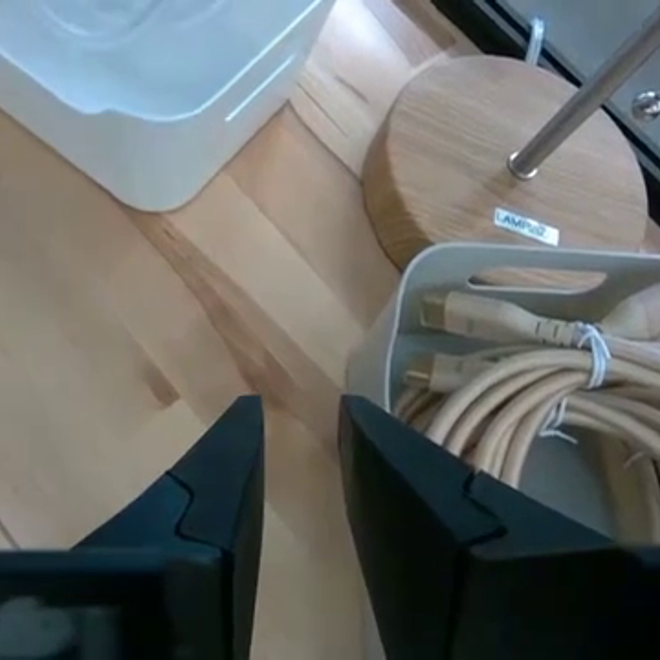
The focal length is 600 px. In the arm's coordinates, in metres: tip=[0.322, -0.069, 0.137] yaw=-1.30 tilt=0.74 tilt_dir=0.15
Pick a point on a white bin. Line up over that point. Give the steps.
White bin: pixel (143, 81)
Spot straight below the gripper: (245, 504)
Gap right in the picture ≈ -0.057 m
Gap up in the picture ≈ 0.210 m
Picture right, in the arm's axes = (cos(yaw), sin(yaw)) = (cos(-1.30), sin(-1.30)) = (0.267, -0.964)
Picture up, in the arm's axes = (-sin(yaw), cos(yaw)) = (0.964, 0.267)
Move = gap right × picture right + gap up × picture up = -0.057 × (0.267, -0.964) + 0.210 × (0.964, 0.267) = (0.187, 0.111) m
Goal = tip + move = (0.322, -0.069) + (0.187, 0.111) = (0.509, 0.042) m
Length of the move = √(0.187² + 0.111²) = 0.217 m
Lined up already (within 0.02 m)? 0.217 ≥ 0.02, so no
